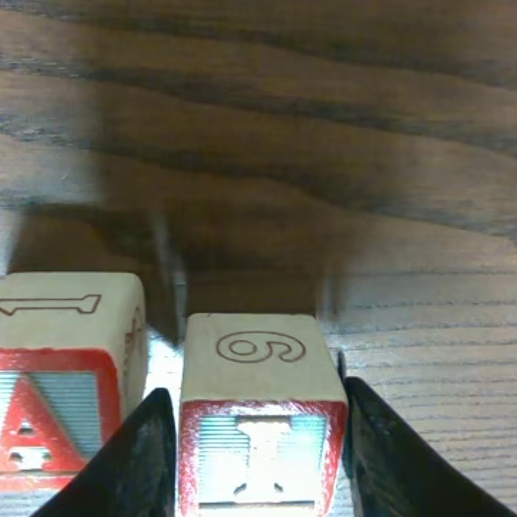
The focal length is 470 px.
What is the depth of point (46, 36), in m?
0.084
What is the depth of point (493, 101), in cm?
9.3
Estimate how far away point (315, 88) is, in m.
0.091
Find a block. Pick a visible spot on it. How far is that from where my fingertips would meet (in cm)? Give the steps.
Where the fingertips would meet: pixel (245, 427), depth ≈ 9.5 cm
Block: pixel (39, 365), depth ≈ 7.6 cm
Forward = object depth − fingertip depth = 7.6 − 9.5 = -1.9 cm
Right of the fingertips ≈ -3.4 cm
Down from the fingertips ≈ -1.7 cm
Total distance = √(forward² + right² + down²) = √((-1.9)² + (-3.4)² + (-1.7)²) = 4.2 cm
